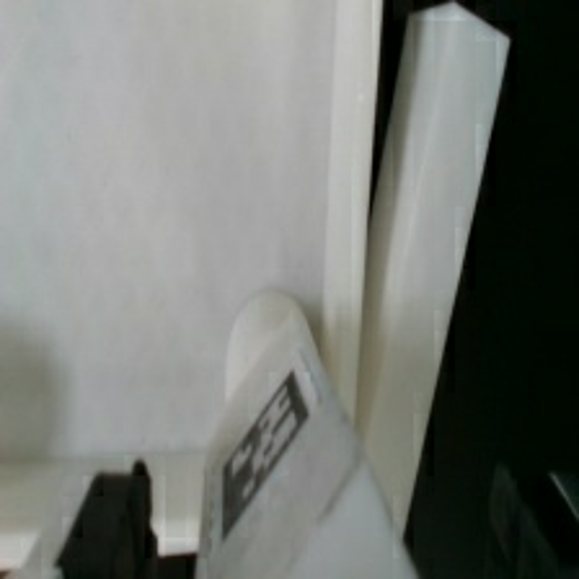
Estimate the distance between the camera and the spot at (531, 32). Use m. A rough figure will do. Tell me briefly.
0.15m.
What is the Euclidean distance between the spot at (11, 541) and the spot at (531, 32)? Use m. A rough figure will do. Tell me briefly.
Straight line: 0.20m.
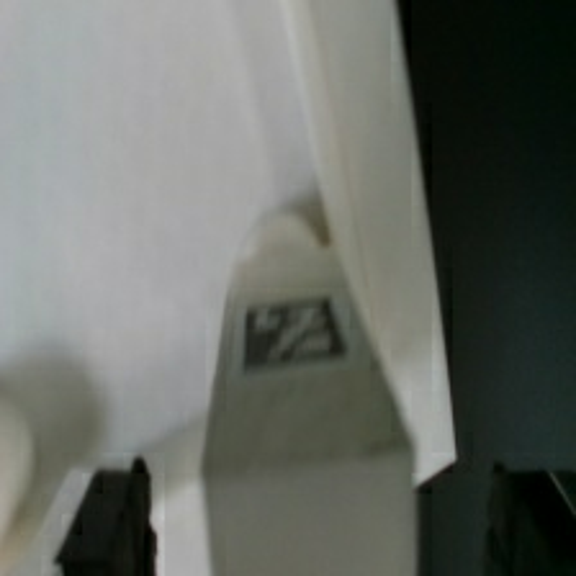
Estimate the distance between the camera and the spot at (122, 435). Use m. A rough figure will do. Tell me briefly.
0.15m.
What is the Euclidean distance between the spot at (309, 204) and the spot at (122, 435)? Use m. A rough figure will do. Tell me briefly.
Straight line: 0.09m.
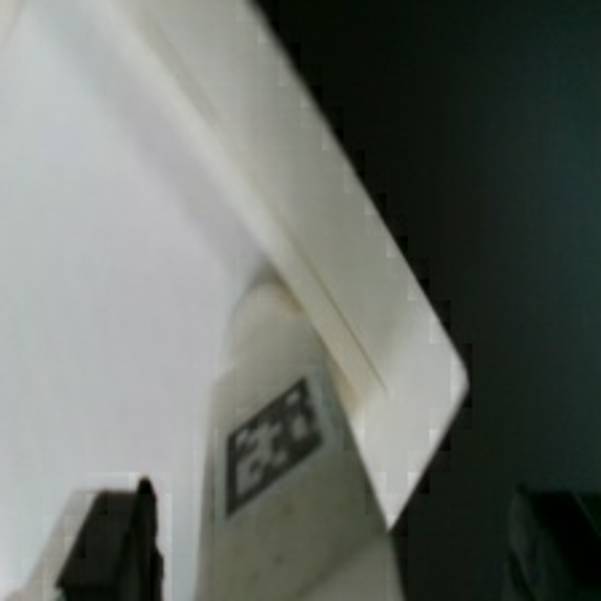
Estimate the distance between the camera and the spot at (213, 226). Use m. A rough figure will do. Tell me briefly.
0.14m.
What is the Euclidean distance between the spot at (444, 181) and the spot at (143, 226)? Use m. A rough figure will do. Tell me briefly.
Straight line: 0.11m.
